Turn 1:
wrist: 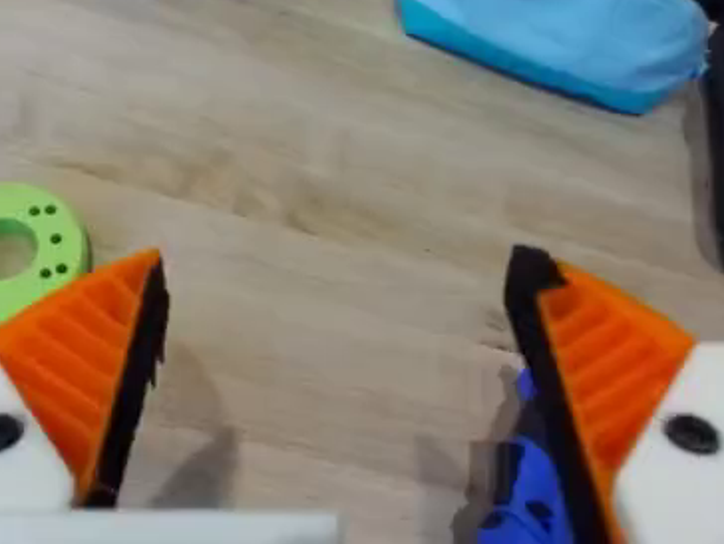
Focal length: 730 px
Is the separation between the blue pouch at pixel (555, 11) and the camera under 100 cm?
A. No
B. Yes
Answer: B
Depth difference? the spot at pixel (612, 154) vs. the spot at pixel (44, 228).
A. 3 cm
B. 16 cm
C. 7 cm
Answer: B
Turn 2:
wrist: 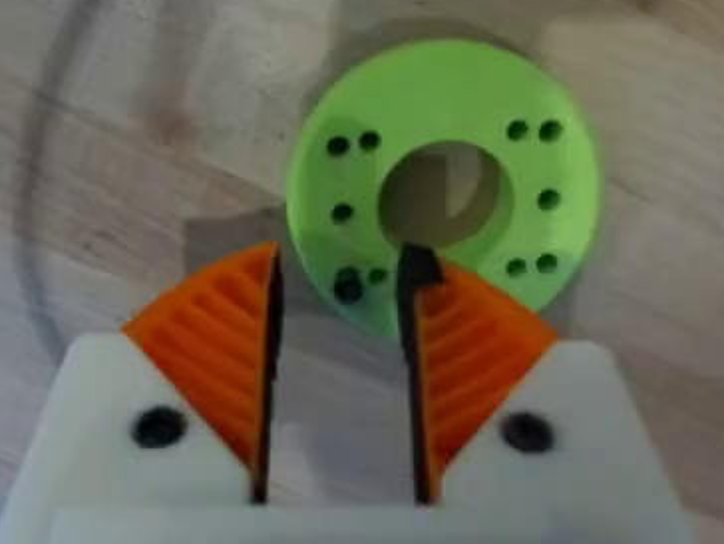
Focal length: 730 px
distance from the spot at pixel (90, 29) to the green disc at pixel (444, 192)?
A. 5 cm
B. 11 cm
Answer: B
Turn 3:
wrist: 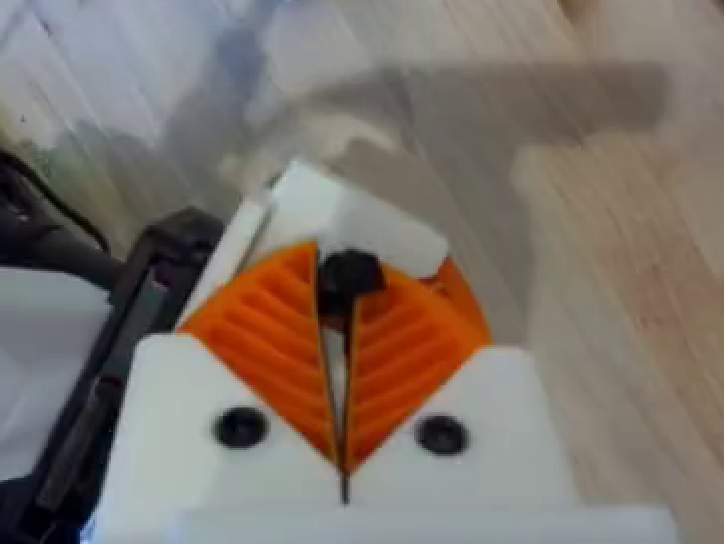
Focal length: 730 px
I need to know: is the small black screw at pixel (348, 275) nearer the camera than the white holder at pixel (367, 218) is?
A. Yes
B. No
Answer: A
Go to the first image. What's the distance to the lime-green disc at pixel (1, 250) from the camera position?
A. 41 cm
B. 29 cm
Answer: A
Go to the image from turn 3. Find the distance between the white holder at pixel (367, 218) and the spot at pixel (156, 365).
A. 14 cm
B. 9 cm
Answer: B
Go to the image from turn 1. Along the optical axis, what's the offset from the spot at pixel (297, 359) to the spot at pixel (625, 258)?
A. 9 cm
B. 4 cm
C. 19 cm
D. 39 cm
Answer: A
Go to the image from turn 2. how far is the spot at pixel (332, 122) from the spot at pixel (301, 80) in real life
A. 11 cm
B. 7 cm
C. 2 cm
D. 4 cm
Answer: C
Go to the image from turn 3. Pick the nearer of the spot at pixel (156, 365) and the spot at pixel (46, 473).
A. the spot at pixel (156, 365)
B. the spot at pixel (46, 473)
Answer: A
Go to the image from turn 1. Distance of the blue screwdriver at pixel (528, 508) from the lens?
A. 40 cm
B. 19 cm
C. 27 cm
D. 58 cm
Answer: A
